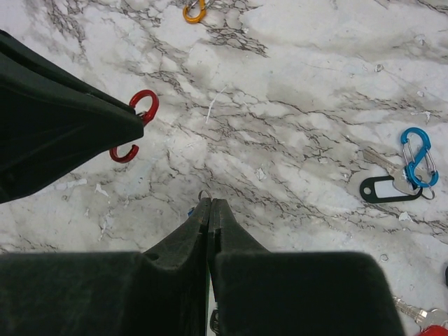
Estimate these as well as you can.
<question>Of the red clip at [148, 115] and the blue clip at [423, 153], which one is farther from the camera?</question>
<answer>The blue clip.</answer>
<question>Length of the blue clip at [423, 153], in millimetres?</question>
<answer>50mm.</answer>
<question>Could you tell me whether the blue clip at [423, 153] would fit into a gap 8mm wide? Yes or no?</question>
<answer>No.</answer>
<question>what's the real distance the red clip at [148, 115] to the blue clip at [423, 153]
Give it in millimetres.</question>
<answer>219mm.</answer>
